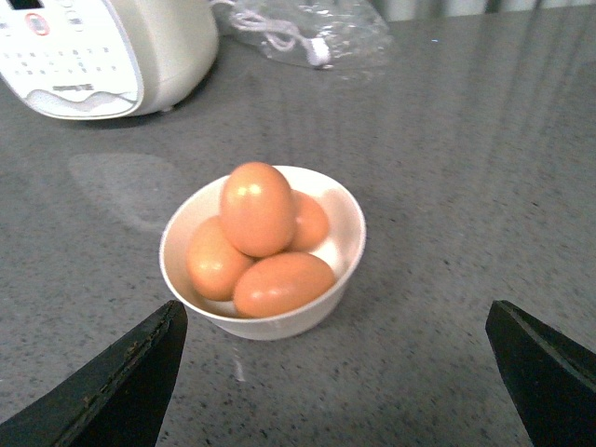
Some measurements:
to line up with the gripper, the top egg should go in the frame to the right.
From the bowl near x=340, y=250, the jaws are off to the left as seen in the photo.
